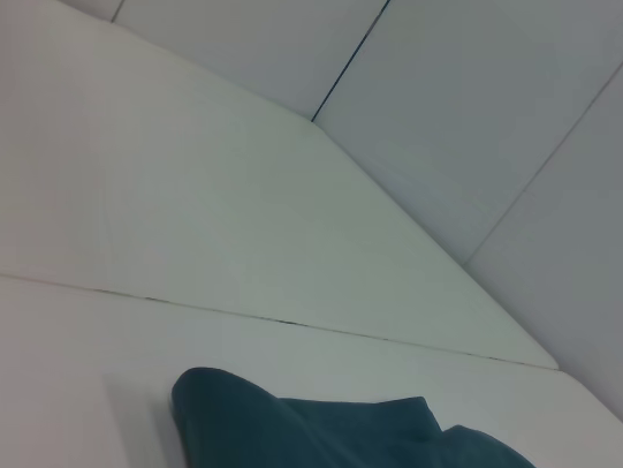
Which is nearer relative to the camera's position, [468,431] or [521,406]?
[468,431]

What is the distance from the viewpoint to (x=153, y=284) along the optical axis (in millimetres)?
418

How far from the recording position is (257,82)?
108.0cm

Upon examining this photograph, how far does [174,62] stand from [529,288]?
545 mm

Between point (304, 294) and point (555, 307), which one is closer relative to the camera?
point (304, 294)

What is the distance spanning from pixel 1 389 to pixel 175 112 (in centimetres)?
51.6

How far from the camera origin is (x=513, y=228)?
92.0cm

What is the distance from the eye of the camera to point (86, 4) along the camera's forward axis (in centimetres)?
87.3

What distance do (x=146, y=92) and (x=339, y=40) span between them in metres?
0.461

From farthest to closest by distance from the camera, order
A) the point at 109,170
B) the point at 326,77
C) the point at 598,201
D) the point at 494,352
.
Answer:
the point at 326,77 → the point at 598,201 → the point at 494,352 → the point at 109,170

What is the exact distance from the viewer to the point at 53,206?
0.426m

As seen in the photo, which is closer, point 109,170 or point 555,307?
point 109,170

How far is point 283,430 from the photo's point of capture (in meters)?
0.304

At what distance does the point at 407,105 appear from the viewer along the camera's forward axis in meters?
1.072

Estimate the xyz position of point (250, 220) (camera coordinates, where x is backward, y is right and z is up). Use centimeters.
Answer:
(-61.1, -5.3, 1.2)

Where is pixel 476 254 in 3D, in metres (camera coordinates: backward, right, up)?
(-0.949, 0.222, -0.027)

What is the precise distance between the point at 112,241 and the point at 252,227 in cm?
18.4

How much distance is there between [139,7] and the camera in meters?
0.914

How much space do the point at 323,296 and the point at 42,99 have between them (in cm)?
27.2

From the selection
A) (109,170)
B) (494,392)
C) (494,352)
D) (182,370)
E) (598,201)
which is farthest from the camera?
(598,201)

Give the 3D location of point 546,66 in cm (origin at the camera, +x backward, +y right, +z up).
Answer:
(-92.9, 30.6, 21.8)

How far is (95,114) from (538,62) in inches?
23.64

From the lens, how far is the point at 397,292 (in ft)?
2.258
